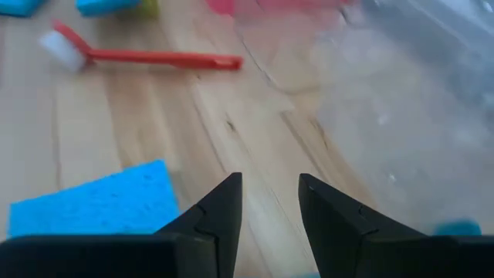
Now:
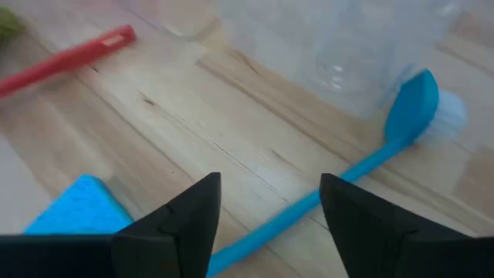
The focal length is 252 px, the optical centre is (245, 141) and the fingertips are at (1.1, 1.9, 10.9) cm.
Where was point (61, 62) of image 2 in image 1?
[175, 59]
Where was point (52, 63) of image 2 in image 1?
[169, 56]
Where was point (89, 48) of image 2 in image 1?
[202, 59]
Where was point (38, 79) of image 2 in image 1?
[153, 63]
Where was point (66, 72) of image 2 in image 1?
[176, 67]
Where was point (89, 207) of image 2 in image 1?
[155, 189]
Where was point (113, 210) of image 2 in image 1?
[172, 200]
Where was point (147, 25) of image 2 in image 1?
[253, 63]
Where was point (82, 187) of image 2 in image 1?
[154, 168]
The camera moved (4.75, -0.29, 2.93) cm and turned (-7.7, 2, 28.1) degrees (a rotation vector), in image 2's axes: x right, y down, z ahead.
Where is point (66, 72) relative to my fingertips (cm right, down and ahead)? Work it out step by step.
In image 1: (176, 67)
Lens distortion: small
With the camera's turn undone = (176, 67) rotated by (7.7, -2, -28.1) degrees = (127, 75)
Shift in x = 127 - 66 = 61 px
Pixels from centre = 127 - 245 = -118 px
Depth = (focal length * move right - pixels from centre * move ahead) / shift = (252 * 4.75 - (-118) * 2.93) / 61 = (1197 - (-345.74)) / 61 = 1542.74 / 61 = 25.3 cm
Right of the camera ~ -18.2 cm
Down from the camera ~ -7.1 cm
From the fingertips = (right, down, depth) - fingertips = (-18.2, -7.1, 25.3) - (1.1, 1.9, 10.9) = (-19.3, -9.0, 14.4) cm
Would the fingertips close on that exact spot? no
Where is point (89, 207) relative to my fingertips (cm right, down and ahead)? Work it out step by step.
In image 1: (155, 189)
Lens distortion: small
With the camera's turn undone = (155, 189) rotated by (7.7, -2, -28.1) degrees = (173, 194)
Shift in x = 173 - 89 = 84 px
Pixels from centre = 173 - 245 = -72 px
Depth = (focal length * move right - pixels from centre * move ahead) / shift = (252 * 4.75 - (-72) * 2.93) / 84 = (1197 - (-210.96)) / 84 = 1407.96 / 84 = 16.8 cm
Right of the camera = (x - centre x) * depth / focal length = (89 - 245) * 16.8 / 252 = -10.4 cm
Down from the camera = (y - centre y) * depth / focal length = (207 - 141) * 16.8 / 252 = 4.4 cm
From the fingertips = (right, down, depth) - fingertips = (-10.4, 4.4, 16.8) - (1.1, 1.9, 10.9) = (-11.5, 2.5, 5.9) cm
Would the fingertips close on that exact spot? no
